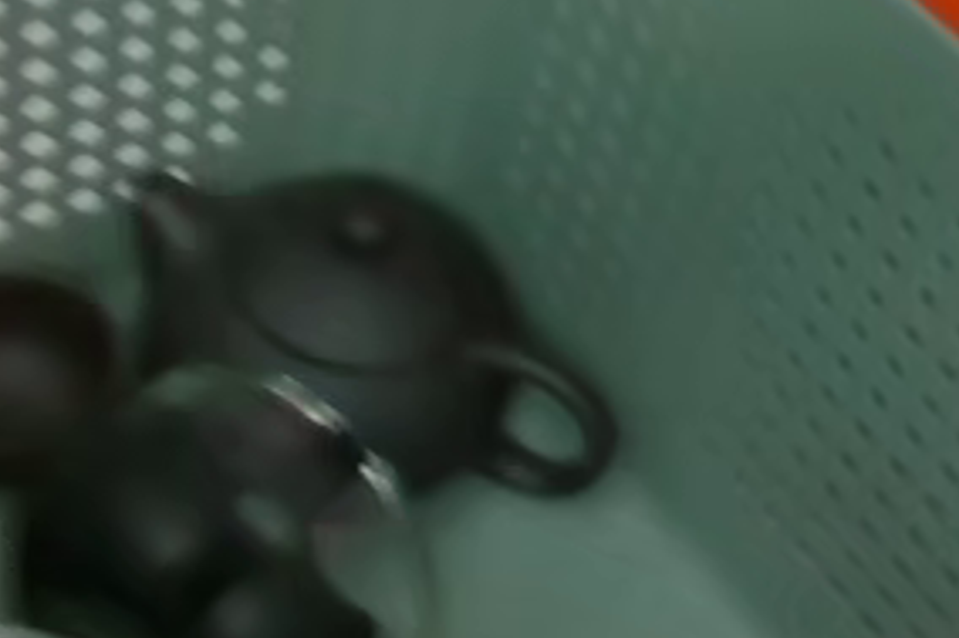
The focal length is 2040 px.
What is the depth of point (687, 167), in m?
0.415
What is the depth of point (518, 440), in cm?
45.6
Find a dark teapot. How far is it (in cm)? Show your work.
Location: (342, 285)
Opposite edges: (137, 214), (613, 430)
Size in pixels = sqrt((613 - 137)^2 + (430 - 214)^2) = 523 px
Actual size ≈ 11.2 cm
Distance = focal length * actual size / size in pixels = 2040 * 11.2 / 523 = 43.7 cm
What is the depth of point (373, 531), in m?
0.370
